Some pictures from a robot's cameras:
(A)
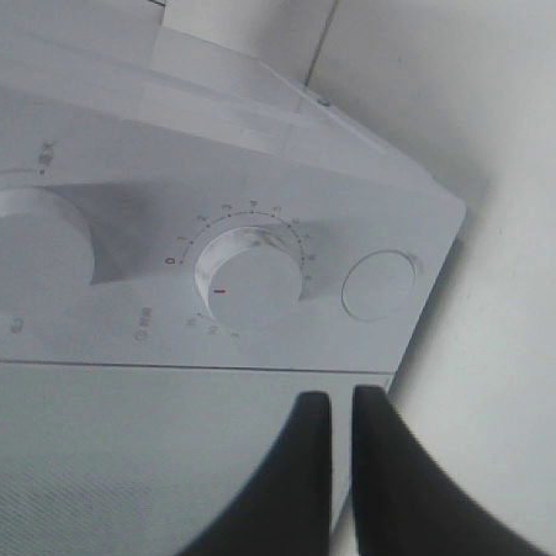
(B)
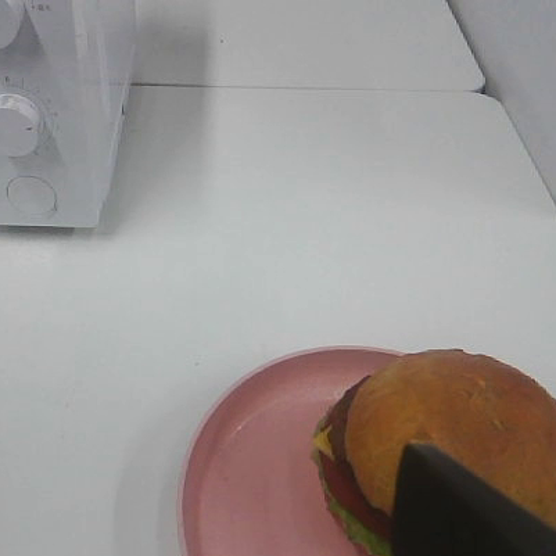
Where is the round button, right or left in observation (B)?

left

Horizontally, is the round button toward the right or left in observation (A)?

right

